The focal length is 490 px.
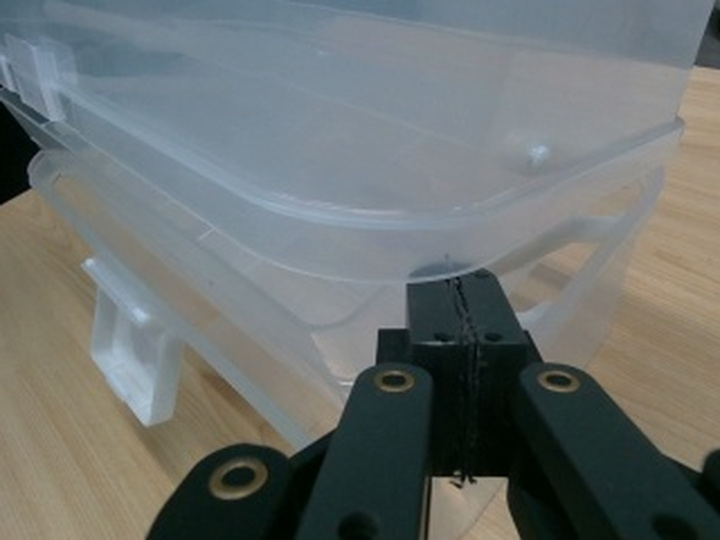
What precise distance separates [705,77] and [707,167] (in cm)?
13.5

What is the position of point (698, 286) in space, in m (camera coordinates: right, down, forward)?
(0.193, 0.010, 0.260)

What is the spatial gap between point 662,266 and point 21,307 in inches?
17.73

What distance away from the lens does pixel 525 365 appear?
8.1cm

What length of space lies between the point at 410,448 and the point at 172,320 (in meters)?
0.171

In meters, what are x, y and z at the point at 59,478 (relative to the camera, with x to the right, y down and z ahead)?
(-0.161, 0.112, 0.279)

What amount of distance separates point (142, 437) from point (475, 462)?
0.252 meters

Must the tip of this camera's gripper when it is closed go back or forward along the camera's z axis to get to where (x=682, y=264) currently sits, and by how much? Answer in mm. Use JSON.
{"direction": "forward", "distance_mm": 163}

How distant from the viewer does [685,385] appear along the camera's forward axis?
22.5cm

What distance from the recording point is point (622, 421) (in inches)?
2.41

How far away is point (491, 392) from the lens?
81 mm

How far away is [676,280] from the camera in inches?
10.50

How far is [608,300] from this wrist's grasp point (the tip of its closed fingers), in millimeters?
174

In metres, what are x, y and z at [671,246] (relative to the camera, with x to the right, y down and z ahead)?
(0.192, -0.015, 0.284)

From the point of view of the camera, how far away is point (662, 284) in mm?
268

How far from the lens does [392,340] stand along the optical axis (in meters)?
0.095

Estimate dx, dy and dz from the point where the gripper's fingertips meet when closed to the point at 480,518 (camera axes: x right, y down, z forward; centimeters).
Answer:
(3.4, 10.3, 10.0)

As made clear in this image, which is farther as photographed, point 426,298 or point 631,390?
point 631,390

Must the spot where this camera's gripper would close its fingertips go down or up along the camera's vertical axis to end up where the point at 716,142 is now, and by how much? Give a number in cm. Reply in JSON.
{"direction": "up", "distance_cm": 10.1}

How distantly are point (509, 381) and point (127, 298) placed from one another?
183mm

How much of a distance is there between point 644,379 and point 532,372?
0.659 feet

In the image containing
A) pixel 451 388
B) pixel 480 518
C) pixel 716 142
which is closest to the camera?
pixel 451 388

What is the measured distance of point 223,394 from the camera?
0.951 ft

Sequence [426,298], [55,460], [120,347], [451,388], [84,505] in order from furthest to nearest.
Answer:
[55,460] > [84,505] > [120,347] > [426,298] > [451,388]

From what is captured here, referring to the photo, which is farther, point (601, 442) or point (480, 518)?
point (480, 518)

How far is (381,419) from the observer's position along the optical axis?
65 mm
